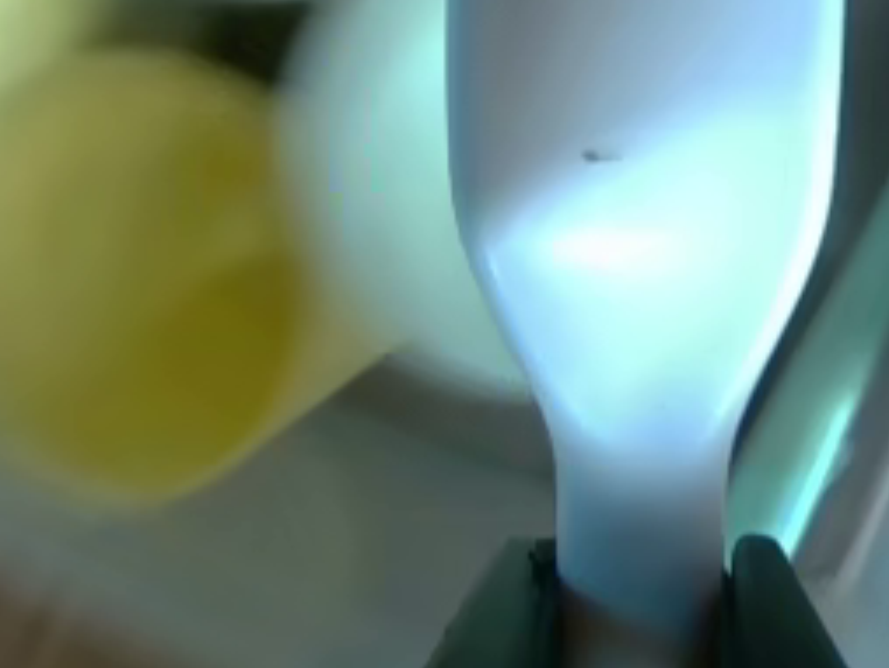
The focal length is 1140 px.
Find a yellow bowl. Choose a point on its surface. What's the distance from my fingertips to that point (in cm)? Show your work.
Where the fingertips would meet: at (605, 603), depth ≈ 9.5 cm
Yellow bowl: at (131, 334), depth ≈ 20.0 cm
Ahead = object depth - fingertip depth = 20.0 - 9.5 = 10.5 cm
Right of the fingertips ≈ -8.5 cm
Down from the fingertips ≈ -1.0 cm
Straight-line distance = √(ahead² + right² + down²) = √(10.5² + (-8.5)² + (-1.0)²) = 13.5 cm
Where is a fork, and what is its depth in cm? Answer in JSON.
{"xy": [645, 96], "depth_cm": 8.3}
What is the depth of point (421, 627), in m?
0.272
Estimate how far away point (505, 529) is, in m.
0.268
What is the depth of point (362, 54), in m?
0.180
